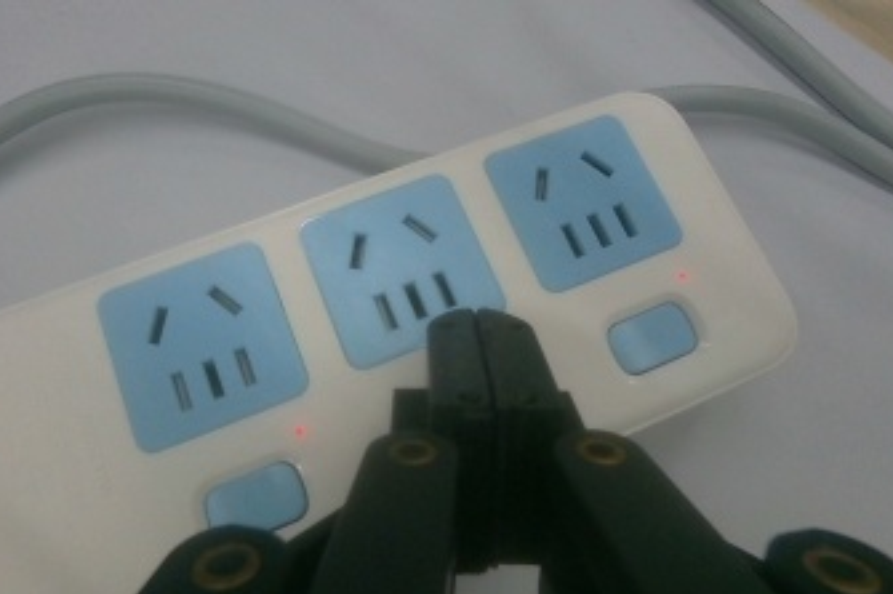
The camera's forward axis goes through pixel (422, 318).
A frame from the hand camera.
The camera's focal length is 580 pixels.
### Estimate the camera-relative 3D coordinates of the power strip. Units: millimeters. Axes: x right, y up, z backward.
(-49, -16, -111)

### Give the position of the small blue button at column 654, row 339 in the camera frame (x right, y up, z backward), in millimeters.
(48, -4, -119)

